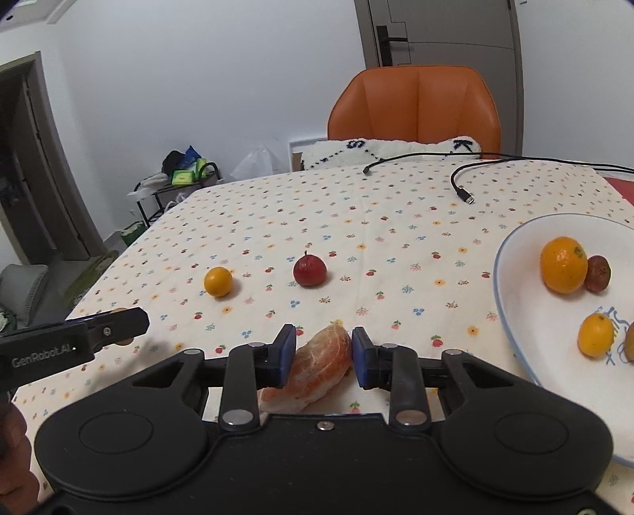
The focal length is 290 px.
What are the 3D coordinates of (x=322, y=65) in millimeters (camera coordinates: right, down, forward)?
(-21, -1051, 1335)

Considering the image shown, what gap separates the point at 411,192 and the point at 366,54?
1.358 meters

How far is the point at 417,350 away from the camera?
16.3cm

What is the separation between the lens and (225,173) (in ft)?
5.903

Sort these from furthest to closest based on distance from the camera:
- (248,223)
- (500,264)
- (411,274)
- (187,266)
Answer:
(248,223) > (187,266) > (411,274) > (500,264)

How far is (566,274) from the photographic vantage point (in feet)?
0.479

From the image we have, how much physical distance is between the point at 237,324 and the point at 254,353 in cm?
11.9

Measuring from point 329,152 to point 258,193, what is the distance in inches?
15.42

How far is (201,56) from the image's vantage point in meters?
1.335

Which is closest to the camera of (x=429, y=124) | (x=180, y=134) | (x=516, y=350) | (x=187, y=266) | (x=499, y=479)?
(x=499, y=479)

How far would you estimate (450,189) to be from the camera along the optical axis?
32.9 cm

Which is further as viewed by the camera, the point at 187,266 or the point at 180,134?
the point at 180,134

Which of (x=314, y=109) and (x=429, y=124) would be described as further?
(x=314, y=109)

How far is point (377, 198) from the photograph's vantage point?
1.100 feet

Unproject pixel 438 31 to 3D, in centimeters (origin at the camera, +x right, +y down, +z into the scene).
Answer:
(57.9, -119.5, 110.0)

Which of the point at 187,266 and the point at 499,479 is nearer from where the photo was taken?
the point at 499,479

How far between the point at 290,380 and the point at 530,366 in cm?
10.4

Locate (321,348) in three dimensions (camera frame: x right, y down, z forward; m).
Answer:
(-0.002, 0.039, 0.128)

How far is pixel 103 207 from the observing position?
2.116 metres

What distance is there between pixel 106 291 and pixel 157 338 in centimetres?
14.1

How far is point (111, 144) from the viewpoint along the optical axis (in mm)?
1732

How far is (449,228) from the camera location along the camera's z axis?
10.16 inches

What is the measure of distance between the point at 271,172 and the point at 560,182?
4.567 feet
